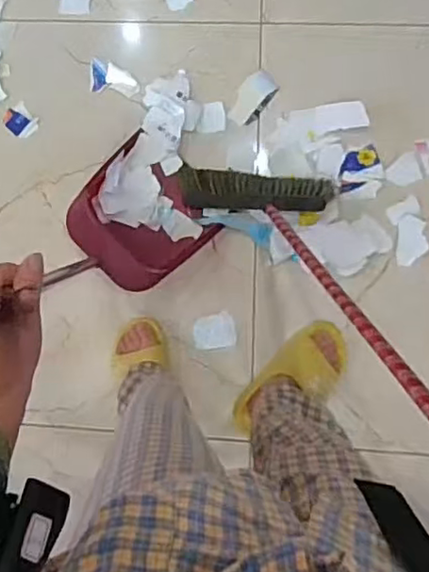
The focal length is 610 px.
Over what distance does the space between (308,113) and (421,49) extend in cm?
23.4

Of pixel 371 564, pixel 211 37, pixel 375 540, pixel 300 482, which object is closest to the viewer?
pixel 371 564

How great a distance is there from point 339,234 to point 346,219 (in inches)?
1.22

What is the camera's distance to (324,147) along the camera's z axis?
1.15 m

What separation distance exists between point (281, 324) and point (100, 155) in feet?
1.53

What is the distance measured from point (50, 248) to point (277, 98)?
20.73 inches

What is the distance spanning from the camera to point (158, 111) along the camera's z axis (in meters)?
1.13

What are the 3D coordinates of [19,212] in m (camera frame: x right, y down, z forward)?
(-0.384, -0.144, 1.155)

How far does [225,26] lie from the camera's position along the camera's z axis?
43.96 inches

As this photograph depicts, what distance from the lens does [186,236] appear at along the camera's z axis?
115.8 cm

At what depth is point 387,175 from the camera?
1.17 m

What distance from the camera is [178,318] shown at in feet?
3.88

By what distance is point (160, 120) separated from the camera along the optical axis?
1.13 m

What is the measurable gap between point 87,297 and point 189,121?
390 millimetres

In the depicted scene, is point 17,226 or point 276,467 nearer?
point 276,467

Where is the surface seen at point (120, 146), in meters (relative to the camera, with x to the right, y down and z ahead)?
(-0.178, -0.265, 1.113)

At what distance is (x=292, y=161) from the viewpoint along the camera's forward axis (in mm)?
1160

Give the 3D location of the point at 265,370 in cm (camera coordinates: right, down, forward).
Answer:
(8.8, 14.6, 119.6)

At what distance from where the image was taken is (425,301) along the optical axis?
4.029 feet

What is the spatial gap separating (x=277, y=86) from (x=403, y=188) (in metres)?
0.30

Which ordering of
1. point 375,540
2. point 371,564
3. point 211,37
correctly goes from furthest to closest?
point 211,37 → point 375,540 → point 371,564

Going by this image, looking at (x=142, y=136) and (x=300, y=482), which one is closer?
(x=300, y=482)

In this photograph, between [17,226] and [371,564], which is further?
[17,226]
